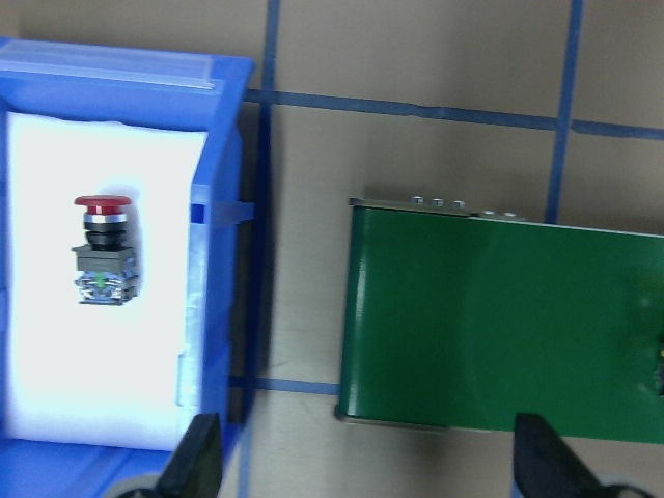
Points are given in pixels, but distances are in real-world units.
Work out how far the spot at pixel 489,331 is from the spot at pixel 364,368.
9.2 centimetres

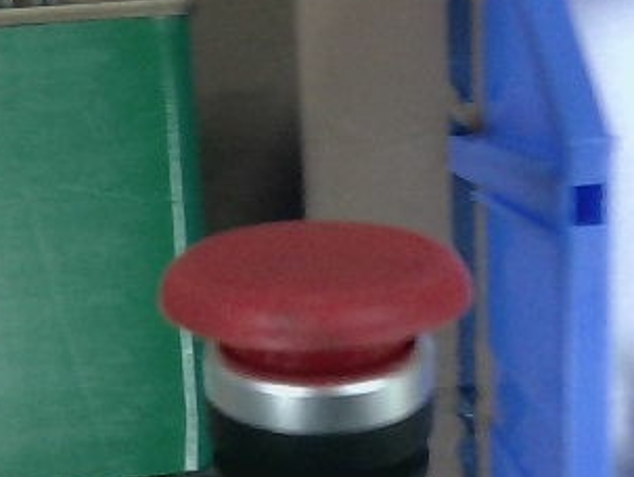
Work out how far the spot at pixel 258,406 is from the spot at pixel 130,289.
19.5 centimetres

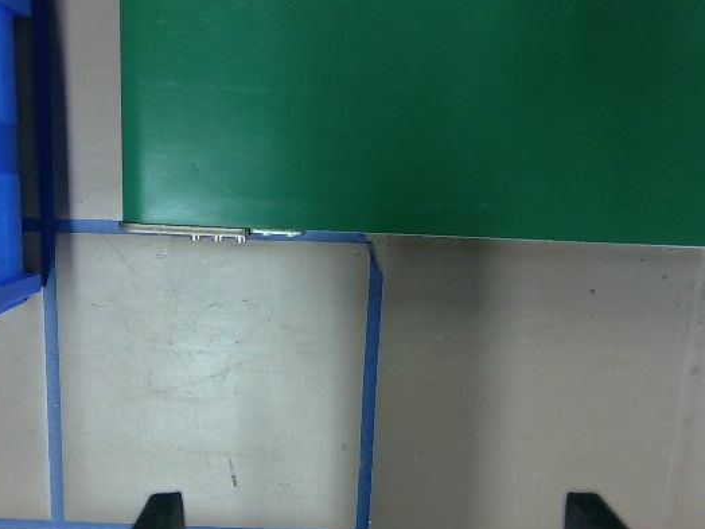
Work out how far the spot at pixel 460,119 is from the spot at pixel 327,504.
30.7 centimetres

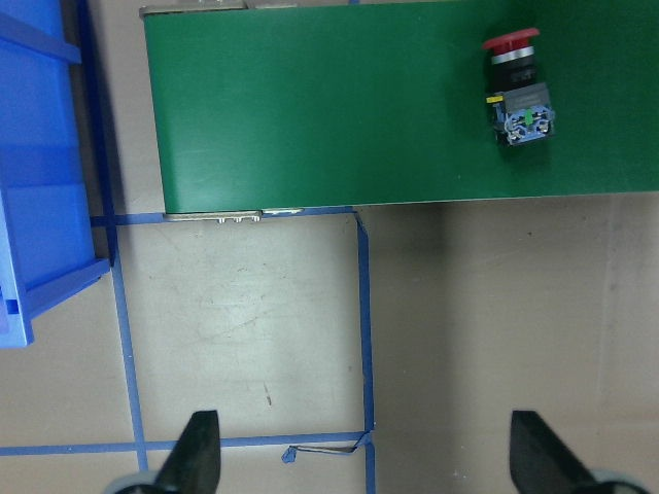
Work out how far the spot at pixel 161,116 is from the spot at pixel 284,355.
25.3 centimetres

